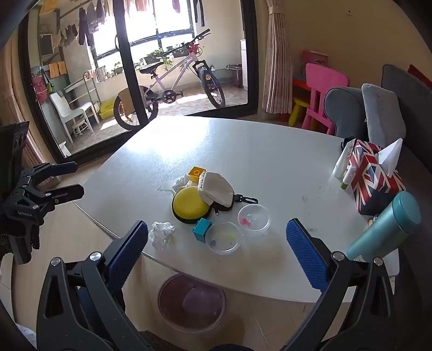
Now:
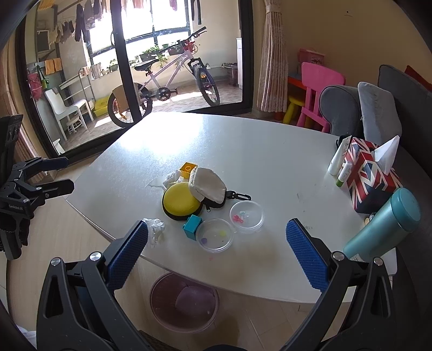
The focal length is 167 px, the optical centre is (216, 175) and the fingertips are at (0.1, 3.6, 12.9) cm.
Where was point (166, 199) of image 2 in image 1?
[176, 203]
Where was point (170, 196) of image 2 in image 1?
[180, 200]
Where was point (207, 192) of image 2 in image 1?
[216, 196]
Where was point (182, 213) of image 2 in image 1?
[191, 217]
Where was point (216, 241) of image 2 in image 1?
[225, 244]
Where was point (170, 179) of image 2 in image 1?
[179, 183]
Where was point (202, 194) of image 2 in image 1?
[211, 198]
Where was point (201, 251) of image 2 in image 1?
[210, 253]
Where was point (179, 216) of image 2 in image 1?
[189, 219]
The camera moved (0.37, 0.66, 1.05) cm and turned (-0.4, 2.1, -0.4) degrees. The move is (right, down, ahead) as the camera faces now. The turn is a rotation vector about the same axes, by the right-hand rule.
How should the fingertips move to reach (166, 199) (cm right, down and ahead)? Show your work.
Same point in image 1: (176, 203)
Lens distortion: small
Without the rotation = (176, 203) rotated by (0.4, -2.1, 0.4) degrees = (169, 202)
Disparity in x = 169 - 166 = 3 px, too small to triangulate
Depth ≈ 29.6 cm
Right of the camera ≈ -9.1 cm
Down from the camera ≈ 4.5 cm
Offset = (right, down, depth) - fingertips = (-9.1, 4.5, 29.6) - (0.1, 3.6, 12.9) = (-9.2, 0.9, 16.7) cm
Would the fingertips close on that exact spot? no
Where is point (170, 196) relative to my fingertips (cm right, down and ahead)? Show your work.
Same point in image 1: (180, 200)
Lens distortion: small
Without the rotation = (180, 200) rotated by (0.4, -2.1, 0.4) degrees = (173, 199)
Disparity in x = 173 - 170 = 3 px, too small to triangulate
Depth ≈ 29.9 cm
Right of the camera ≈ -8.4 cm
Down from the camera ≈ 4.0 cm
Offset = (right, down, depth) - fingertips = (-8.4, 4.0, 29.9) - (0.1, 3.6, 12.9) = (-8.5, 0.4, 17.0) cm
Would the fingertips close on that exact spot? no
